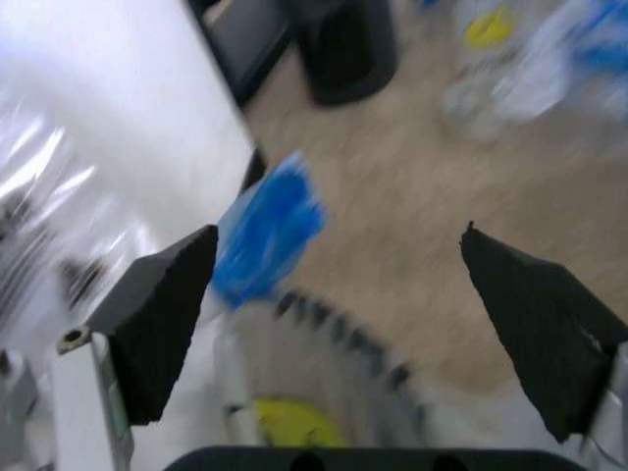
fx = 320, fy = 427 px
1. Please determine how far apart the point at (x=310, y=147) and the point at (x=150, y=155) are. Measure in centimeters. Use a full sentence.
The distance from the point at (x=310, y=147) to the point at (x=150, y=155) is 36.0 cm.
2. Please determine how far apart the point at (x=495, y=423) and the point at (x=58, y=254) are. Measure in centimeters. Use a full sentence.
The distance from the point at (x=495, y=423) to the point at (x=58, y=254) is 46.5 cm.
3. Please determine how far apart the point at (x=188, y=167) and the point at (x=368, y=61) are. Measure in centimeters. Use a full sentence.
The distance from the point at (x=188, y=167) to the point at (x=368, y=61) is 41.3 cm.
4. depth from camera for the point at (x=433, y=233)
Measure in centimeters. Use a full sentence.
The z-distance from the camera to the point at (x=433, y=233) is 48.9 cm.
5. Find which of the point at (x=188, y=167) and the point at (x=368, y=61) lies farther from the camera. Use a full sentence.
From the camera's viewpoint, the farther of the point at (x=188, y=167) and the point at (x=368, y=61) is the point at (x=368, y=61).
